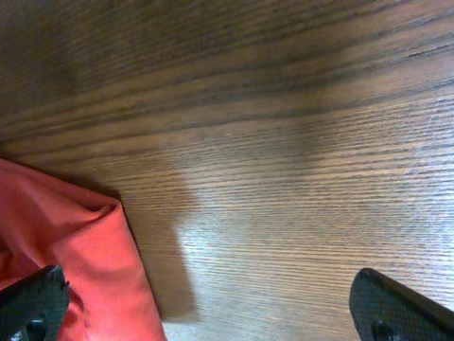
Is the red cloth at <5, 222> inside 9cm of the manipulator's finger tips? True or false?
false

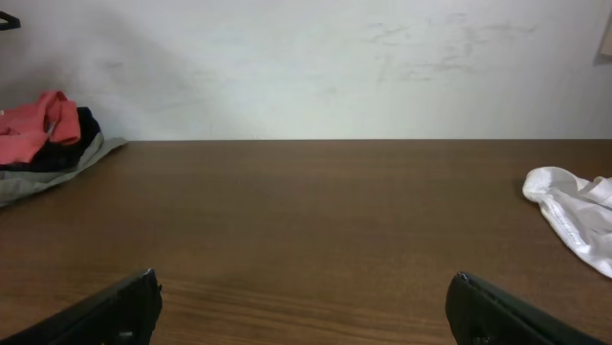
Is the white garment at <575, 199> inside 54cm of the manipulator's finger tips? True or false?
true

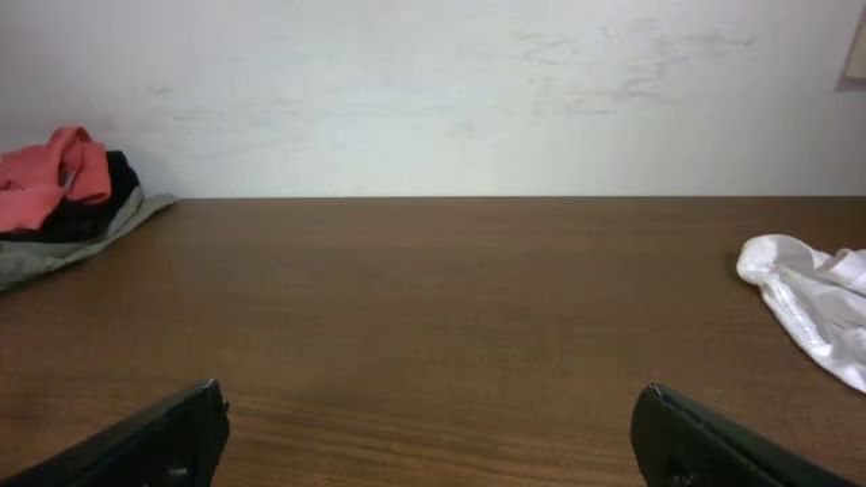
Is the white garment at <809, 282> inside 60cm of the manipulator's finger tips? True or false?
true

